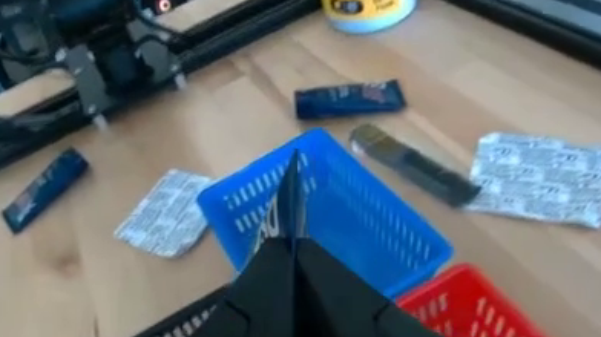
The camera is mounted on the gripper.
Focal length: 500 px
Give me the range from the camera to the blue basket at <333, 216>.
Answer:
About 39.8 centimeters
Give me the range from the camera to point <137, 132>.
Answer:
About 54.2 centimeters
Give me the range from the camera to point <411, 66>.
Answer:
About 52.5 centimeters
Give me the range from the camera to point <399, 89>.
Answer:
About 49.1 centimeters
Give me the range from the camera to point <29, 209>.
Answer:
About 46.9 centimeters
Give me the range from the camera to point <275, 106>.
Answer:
About 52.4 centimeters
